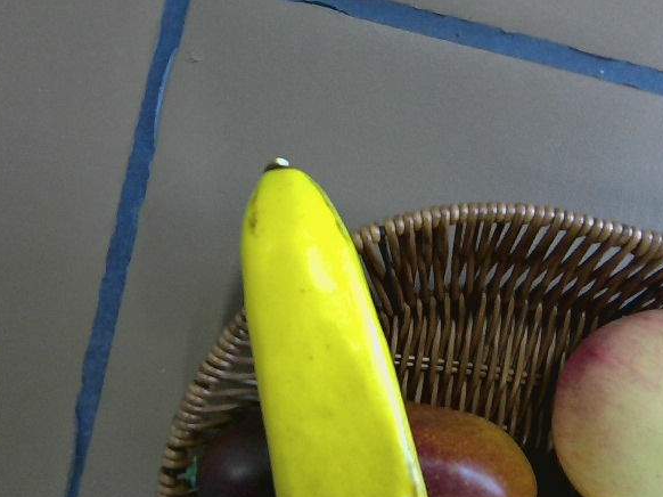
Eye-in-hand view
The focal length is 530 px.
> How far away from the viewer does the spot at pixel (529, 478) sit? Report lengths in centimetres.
It's 17.8 cm away.
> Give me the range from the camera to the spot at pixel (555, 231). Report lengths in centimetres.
Estimated at 18.1 cm.
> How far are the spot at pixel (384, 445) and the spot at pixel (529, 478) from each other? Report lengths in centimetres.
About 7.9 cm apart.
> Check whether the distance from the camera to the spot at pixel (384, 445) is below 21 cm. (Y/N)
Y
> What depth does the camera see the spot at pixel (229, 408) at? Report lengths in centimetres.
Roughly 18.8 cm.
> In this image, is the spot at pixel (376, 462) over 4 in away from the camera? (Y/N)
Y
